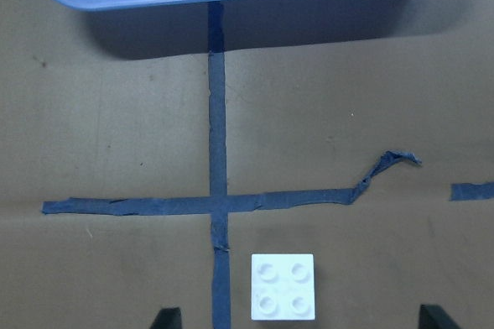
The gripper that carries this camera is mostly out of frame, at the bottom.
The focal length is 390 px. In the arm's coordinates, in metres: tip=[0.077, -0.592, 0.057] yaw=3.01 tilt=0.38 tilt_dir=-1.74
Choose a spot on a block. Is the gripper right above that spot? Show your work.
Block: pixel (281, 276)
Spot straight below the gripper: (292, 310)
Offset right in the picture ≈ -0.005 m
Offset up in the picture ≈ 0.016 m
Picture right, in the arm's axes = (cos(yaw), sin(yaw)) = (cos(3.01), sin(3.01)) = (-0.991, 0.131)
Picture up, in the arm's axes = (-sin(yaw), cos(yaw)) = (-0.131, -0.991)
Move = offset right * picture right + offset up * picture up = -0.005 * (-0.991, 0.131) + 0.016 * (-0.131, -0.991) = (0.003, -0.017) m
Goal = tip + move = (0.077, -0.592) + (0.003, -0.017) = (0.080, -0.609) m
Length of the move = sqrt(0.003^2 + (-0.017)^2) = 0.017 m
Lined up (within 0.02 m)? 0.017 < 0.02, so yes
